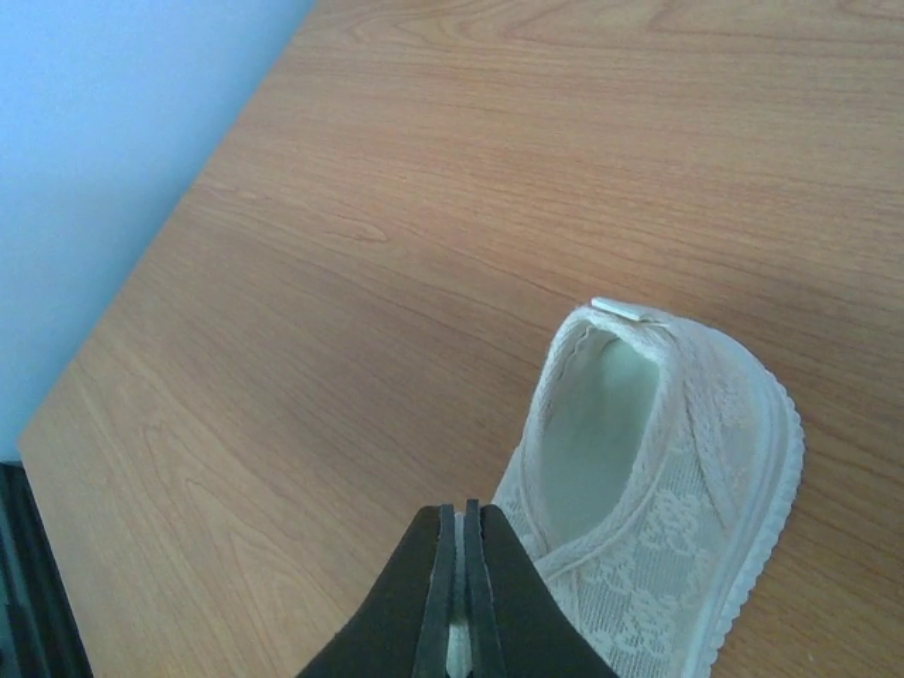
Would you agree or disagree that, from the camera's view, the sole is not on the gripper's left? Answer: agree
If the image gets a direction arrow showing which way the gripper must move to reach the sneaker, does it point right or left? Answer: right
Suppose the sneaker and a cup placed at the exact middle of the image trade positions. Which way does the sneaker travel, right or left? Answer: left
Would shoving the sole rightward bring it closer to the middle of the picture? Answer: no
